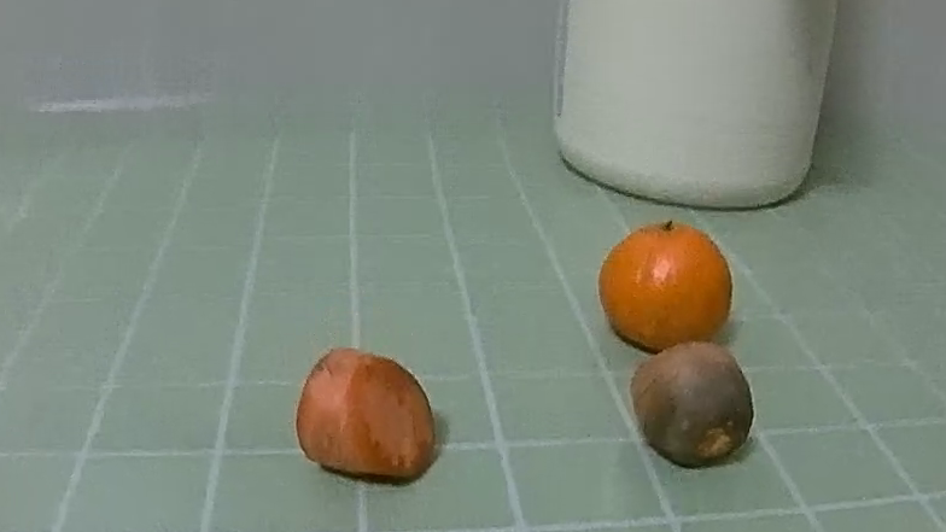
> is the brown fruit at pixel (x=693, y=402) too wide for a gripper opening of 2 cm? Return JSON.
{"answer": true}
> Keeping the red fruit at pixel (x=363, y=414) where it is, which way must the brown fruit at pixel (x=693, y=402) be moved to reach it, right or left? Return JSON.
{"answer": "left"}
